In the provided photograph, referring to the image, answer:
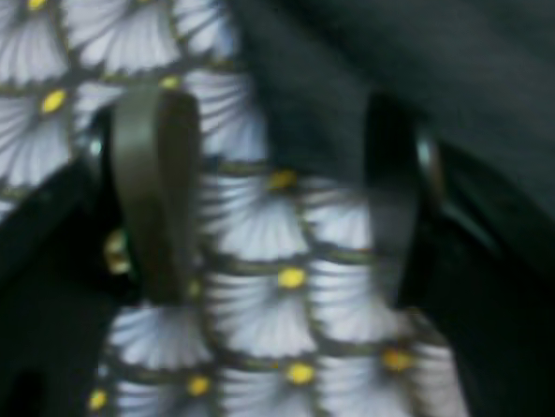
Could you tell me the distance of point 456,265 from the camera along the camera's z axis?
8.2 cm

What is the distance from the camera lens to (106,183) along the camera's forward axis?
3.27 inches

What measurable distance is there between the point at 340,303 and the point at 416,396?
0.036 meters

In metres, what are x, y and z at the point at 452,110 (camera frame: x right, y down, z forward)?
(0.044, -0.025, 0.128)

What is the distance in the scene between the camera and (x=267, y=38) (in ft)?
0.406

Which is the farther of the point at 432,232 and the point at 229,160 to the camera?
the point at 229,160

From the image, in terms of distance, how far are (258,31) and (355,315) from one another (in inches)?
3.14

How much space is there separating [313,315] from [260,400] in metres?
0.028

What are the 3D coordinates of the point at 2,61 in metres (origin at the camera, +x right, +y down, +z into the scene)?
(-0.068, -0.036, 0.124)

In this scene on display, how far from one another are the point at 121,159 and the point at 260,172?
2.28 inches

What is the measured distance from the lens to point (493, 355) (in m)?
0.077

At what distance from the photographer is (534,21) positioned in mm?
127

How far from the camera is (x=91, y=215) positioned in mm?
83

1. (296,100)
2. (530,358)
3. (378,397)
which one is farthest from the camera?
(378,397)

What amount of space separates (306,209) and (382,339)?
0.043m

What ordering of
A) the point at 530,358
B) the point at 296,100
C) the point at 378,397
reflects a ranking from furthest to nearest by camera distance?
the point at 378,397, the point at 296,100, the point at 530,358

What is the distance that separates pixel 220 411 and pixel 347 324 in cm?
4.3

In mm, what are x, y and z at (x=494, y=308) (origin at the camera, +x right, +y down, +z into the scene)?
(31, 14, 74)

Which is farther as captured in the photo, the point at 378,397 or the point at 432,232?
the point at 378,397

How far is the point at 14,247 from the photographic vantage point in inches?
2.77

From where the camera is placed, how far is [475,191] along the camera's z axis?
0.079m

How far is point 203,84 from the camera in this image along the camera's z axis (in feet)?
0.423
